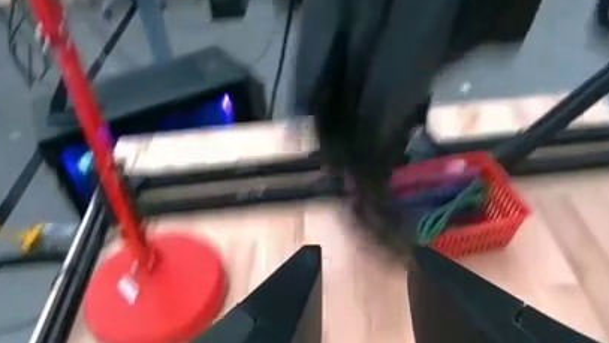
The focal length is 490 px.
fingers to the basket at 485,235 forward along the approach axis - 35.6 cm
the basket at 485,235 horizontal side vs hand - Right
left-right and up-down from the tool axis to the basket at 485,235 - Right: 15.5 cm; down: 16.3 cm
